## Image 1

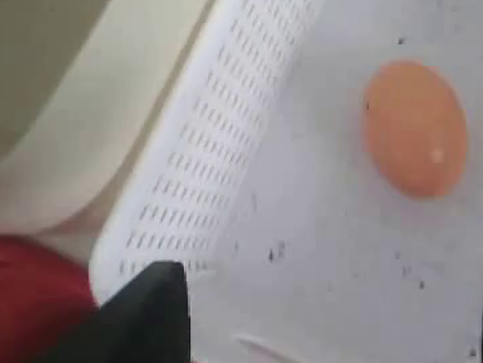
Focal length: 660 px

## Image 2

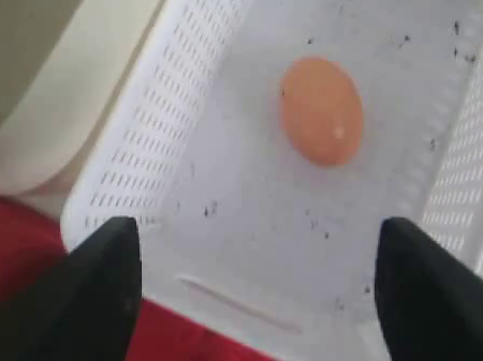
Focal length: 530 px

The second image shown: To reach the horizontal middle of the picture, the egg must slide left.
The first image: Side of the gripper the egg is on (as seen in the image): right
